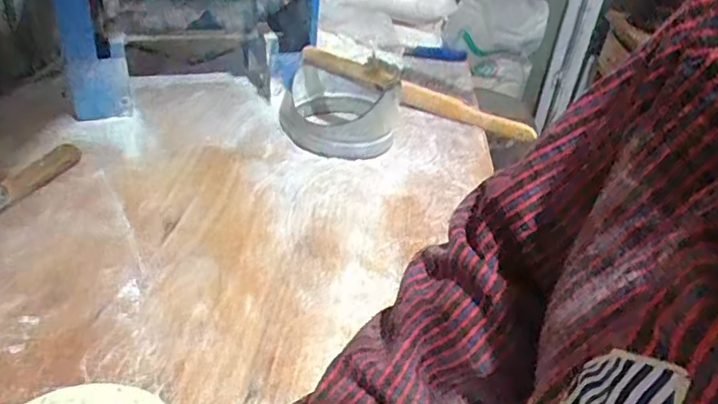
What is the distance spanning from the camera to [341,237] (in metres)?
0.731

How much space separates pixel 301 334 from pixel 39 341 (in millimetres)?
250

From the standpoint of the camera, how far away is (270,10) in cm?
87.8

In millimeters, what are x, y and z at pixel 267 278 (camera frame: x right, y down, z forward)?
(-105, 88, 664)

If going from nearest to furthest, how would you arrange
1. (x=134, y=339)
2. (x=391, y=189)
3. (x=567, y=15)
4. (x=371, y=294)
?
1. (x=134, y=339)
2. (x=371, y=294)
3. (x=391, y=189)
4. (x=567, y=15)

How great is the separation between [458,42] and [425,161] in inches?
49.34

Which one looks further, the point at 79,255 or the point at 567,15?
the point at 567,15

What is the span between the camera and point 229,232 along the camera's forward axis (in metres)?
0.726

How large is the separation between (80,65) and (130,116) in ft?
0.342

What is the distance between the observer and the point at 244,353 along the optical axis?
56.2cm

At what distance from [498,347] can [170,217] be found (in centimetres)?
49.3

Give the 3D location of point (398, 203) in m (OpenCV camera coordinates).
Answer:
(0.055, 0.003, 0.808)

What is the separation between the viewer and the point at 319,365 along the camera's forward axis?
550 millimetres

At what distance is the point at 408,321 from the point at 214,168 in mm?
557

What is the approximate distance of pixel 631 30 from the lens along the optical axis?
82.10 inches

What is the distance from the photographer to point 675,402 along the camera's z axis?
0.184 m

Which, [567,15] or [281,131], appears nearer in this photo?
[281,131]

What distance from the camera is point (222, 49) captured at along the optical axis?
42.28 inches

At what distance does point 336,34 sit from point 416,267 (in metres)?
0.854

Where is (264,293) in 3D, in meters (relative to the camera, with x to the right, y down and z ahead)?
(-0.104, 0.101, 0.638)

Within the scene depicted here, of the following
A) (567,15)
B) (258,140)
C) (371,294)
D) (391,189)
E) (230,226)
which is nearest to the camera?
(371,294)

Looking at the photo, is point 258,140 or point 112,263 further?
point 258,140

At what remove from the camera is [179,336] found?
22.49 inches
